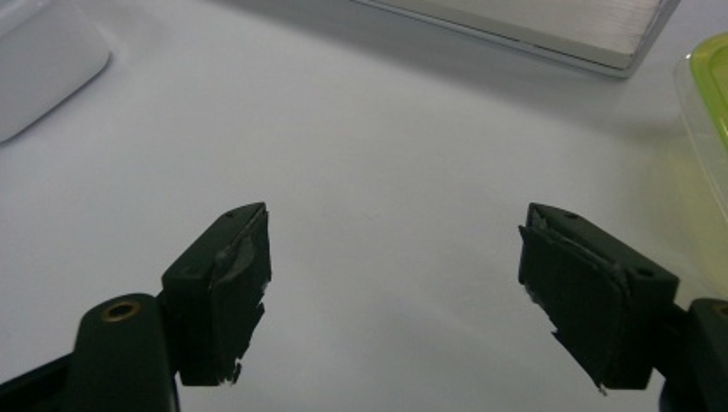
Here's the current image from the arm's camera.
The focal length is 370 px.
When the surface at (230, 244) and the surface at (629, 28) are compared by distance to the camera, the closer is the surface at (230, 244).
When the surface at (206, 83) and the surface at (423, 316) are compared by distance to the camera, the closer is the surface at (423, 316).
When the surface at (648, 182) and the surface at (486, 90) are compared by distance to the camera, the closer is the surface at (648, 182).
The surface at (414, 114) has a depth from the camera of twenty-two centimetres.
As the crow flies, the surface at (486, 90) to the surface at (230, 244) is nineteen centimetres.
